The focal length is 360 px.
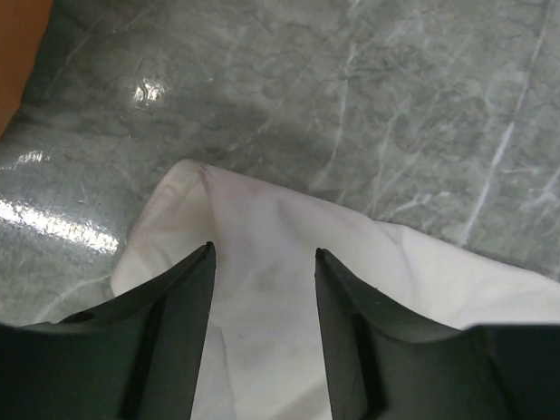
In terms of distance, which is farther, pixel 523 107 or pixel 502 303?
pixel 502 303

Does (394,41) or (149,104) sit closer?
(149,104)

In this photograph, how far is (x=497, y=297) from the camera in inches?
10.44

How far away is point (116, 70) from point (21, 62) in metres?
0.046

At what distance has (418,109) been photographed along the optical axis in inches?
8.68

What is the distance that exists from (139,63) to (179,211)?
7.6 cm

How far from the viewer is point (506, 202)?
0.851ft

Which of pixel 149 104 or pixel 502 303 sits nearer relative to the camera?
pixel 149 104

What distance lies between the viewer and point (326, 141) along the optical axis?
20.8 centimetres

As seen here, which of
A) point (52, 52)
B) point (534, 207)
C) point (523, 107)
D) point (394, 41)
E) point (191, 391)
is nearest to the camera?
point (191, 391)

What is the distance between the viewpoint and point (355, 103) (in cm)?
20.8

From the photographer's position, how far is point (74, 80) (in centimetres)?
16.5

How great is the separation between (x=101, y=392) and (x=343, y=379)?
5.3 cm

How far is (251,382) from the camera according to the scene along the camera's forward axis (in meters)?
0.230

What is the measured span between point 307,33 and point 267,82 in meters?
0.034

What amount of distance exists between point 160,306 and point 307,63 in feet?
0.514

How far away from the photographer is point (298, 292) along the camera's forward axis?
0.222m

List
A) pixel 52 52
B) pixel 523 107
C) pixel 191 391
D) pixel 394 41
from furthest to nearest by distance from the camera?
pixel 523 107 → pixel 394 41 → pixel 52 52 → pixel 191 391

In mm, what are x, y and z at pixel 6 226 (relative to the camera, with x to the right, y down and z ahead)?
(-134, 8, 171)

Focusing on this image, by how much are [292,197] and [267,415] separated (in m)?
0.153

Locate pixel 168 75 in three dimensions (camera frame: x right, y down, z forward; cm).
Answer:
(-5.6, -6.7, 17.6)

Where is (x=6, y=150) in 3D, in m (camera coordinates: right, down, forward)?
(-0.128, -0.028, 0.164)

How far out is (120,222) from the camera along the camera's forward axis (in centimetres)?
18.6
